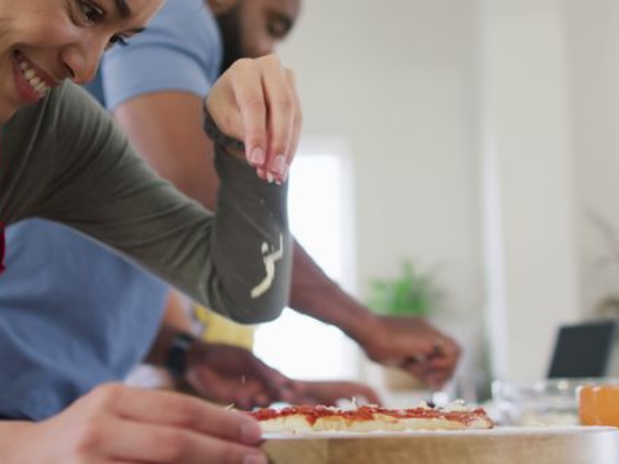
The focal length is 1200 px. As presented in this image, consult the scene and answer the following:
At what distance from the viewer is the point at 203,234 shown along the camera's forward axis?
115cm

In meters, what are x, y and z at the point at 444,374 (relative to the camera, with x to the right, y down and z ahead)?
(0.14, 0.15, 1.26)

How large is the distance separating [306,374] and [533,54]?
240cm

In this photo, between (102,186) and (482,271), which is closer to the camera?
(102,186)

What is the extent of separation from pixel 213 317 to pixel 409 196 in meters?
5.25

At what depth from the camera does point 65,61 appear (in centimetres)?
85

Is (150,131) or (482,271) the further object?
(482,271)

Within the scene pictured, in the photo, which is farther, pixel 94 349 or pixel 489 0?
pixel 489 0

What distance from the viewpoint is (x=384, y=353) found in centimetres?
125

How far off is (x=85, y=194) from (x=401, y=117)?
6.50m

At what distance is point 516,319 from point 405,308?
1.09 metres

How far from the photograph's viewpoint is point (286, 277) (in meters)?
1.10

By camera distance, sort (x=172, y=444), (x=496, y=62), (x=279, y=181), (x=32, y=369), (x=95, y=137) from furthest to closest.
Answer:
1. (x=496, y=62)
2. (x=32, y=369)
3. (x=95, y=137)
4. (x=279, y=181)
5. (x=172, y=444)

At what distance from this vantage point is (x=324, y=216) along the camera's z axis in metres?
7.63

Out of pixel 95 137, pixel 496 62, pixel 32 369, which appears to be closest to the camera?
pixel 95 137

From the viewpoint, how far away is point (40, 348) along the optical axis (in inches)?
54.1

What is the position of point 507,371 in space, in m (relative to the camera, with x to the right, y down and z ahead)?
(1.02, 0.72, 6.18)

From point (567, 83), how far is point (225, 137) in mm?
5769

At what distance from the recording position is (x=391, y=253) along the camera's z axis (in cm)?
750

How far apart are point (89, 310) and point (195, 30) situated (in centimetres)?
35

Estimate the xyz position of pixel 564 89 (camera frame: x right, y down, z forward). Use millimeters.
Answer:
(1341, -746, 6294)

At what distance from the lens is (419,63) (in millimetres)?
7610

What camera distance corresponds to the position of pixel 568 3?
6.70 m
